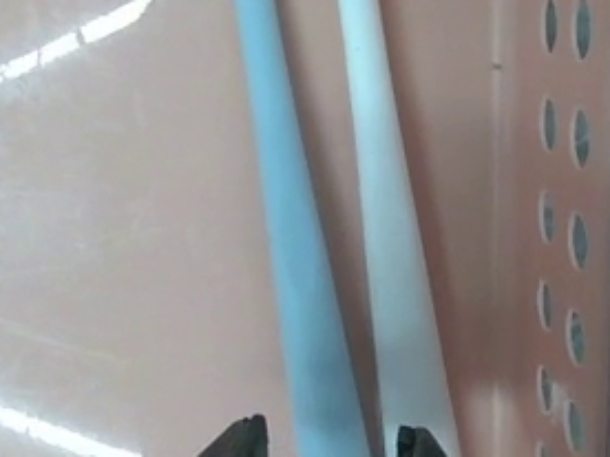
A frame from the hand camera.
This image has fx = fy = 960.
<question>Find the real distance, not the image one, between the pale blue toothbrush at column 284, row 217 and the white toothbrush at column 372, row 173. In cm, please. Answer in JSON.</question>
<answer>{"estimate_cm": 1.7}</answer>
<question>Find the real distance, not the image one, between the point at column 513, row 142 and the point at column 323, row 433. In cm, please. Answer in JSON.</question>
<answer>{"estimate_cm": 6.3}</answer>
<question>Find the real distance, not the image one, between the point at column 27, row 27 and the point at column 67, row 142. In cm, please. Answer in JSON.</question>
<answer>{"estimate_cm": 2.0}</answer>
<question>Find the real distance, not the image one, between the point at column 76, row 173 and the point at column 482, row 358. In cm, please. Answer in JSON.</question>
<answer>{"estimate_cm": 8.1}</answer>
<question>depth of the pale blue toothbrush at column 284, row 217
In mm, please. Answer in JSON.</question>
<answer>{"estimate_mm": 168}</answer>
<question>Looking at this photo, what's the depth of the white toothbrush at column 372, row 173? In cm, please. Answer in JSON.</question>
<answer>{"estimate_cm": 16.7}</answer>
